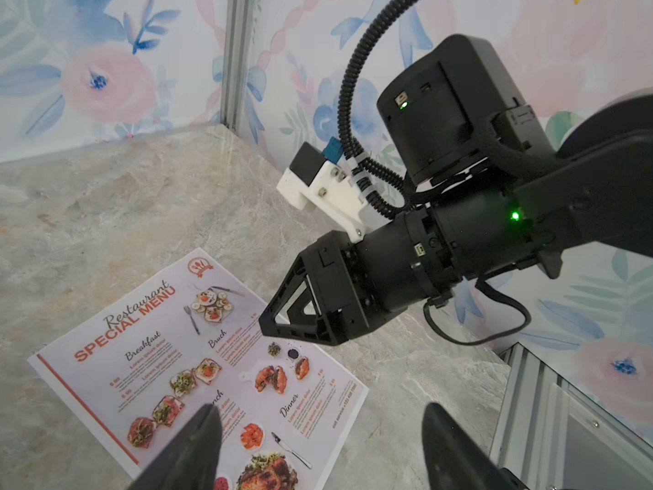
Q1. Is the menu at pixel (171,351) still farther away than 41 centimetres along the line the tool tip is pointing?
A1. No

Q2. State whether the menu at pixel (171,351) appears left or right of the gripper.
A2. For the menu at pixel (171,351), it's left.

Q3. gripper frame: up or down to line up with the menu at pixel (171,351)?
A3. Shift down.

